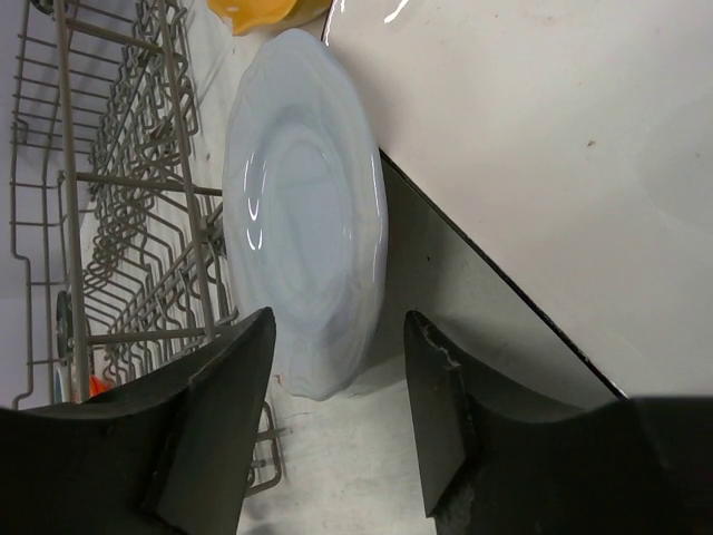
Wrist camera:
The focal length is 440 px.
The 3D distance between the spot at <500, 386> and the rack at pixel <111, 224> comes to 52.2 centimeters.
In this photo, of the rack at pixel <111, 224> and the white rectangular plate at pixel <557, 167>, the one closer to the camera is the white rectangular plate.
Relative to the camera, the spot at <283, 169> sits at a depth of 19.8 centimeters.
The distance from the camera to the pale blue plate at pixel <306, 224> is 19.0 centimeters.
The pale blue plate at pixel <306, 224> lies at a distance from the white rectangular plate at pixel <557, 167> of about 10.4 centimeters.
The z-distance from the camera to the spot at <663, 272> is 10.2 centimeters.
